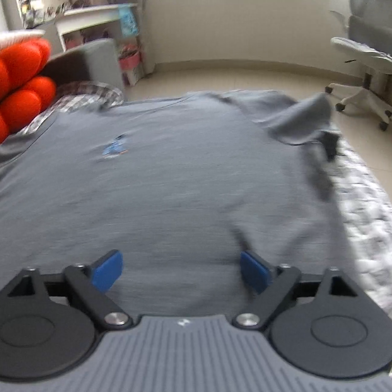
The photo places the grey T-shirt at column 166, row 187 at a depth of 20 centimetres.
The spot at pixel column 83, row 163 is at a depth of 25 centimetres.
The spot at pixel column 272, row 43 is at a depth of 148 centimetres.
